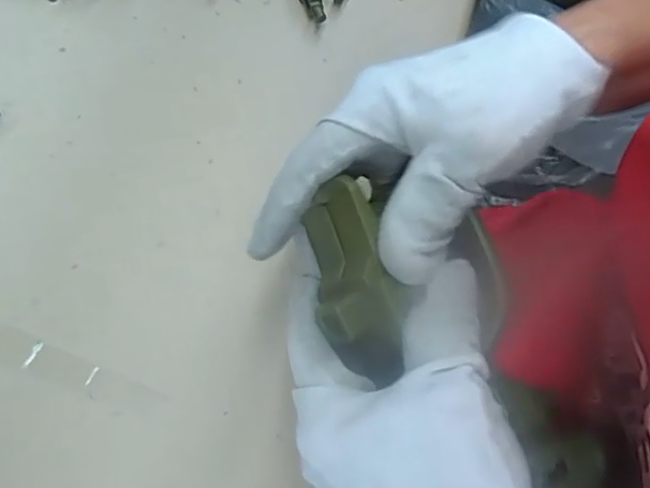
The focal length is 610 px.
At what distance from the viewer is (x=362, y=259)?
24.4cm

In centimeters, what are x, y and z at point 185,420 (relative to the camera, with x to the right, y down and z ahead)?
(-7.1, 9.0, 30.6)

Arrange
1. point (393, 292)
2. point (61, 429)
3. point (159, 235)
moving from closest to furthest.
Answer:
point (393, 292) < point (61, 429) < point (159, 235)

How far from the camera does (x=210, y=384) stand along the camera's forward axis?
313mm

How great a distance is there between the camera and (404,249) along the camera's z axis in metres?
0.232

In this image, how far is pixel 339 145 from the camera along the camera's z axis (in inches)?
9.41

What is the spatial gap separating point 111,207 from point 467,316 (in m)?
0.213

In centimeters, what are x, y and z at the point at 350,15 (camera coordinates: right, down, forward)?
(1.6, -14.9, 39.5)

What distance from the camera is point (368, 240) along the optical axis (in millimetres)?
242

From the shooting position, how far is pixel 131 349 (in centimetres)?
31.5

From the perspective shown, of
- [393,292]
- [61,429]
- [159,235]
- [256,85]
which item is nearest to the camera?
[393,292]

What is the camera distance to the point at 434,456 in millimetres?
203

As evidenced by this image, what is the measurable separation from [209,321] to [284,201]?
107 millimetres

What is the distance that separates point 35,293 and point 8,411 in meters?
0.062

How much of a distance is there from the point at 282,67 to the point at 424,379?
0.236m

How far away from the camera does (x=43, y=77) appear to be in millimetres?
368

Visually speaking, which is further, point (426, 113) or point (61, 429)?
point (61, 429)

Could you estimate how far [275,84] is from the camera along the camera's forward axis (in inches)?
14.73

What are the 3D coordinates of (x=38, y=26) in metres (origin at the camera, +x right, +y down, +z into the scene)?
(-0.186, -0.142, 0.380)

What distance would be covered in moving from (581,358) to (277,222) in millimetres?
165

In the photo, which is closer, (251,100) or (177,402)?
(177,402)

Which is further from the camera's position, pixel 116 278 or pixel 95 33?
pixel 95 33

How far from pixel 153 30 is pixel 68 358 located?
0.212 meters
